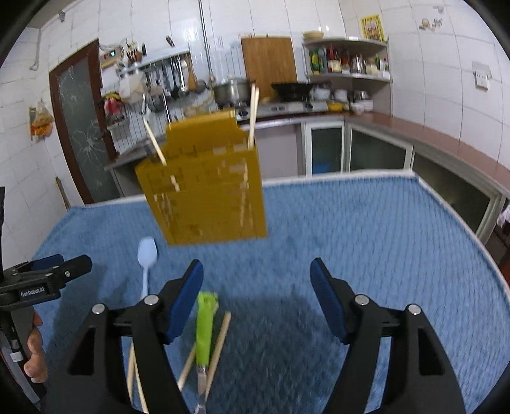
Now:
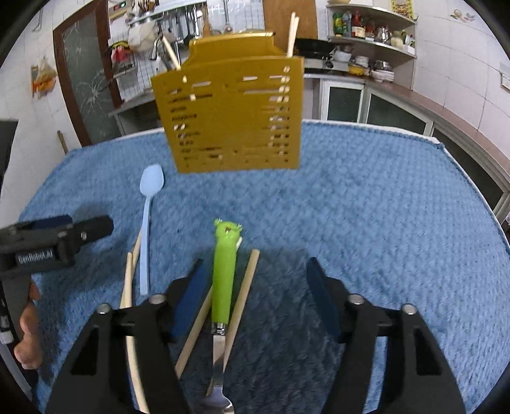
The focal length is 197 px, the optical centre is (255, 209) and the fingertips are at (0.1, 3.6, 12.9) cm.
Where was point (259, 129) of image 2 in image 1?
[228, 209]
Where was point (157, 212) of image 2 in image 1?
[154, 281]
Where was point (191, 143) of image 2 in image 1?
[175, 222]
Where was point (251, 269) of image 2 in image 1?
[224, 327]
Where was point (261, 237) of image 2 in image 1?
[233, 302]
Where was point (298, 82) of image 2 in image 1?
[255, 170]
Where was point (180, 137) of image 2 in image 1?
[165, 217]
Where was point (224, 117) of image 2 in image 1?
[198, 201]
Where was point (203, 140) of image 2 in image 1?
[184, 219]
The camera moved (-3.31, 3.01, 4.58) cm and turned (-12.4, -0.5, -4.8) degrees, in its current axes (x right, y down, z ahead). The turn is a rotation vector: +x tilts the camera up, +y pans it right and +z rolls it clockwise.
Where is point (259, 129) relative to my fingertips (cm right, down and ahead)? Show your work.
Same point in image 1: (228, 209)
Lens distortion: too large to triangulate
Depth ≈ 19.2 cm
Right of the camera ≈ 0.4 cm
Down from the camera ≈ -8.3 cm
Offset = (right, down, depth) - fingertips = (0.4, -8.3, 19.2) - (0.1, 3.6, 12.9) = (0.3, -11.9, 6.3) cm
Between the fingers? no
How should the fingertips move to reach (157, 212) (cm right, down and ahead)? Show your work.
Same point in image 1: (154, 281)
Lens distortion: too large to triangulate
Depth ≈ 18.9 cm
Right of the camera ≈ -10.3 cm
Down from the camera ≈ 0.3 cm
Offset = (right, down, depth) - fingertips = (-10.3, 0.3, 18.9) - (0.1, 3.6, 12.9) = (-10.4, -3.3, 6.0) cm
Between the fingers? no
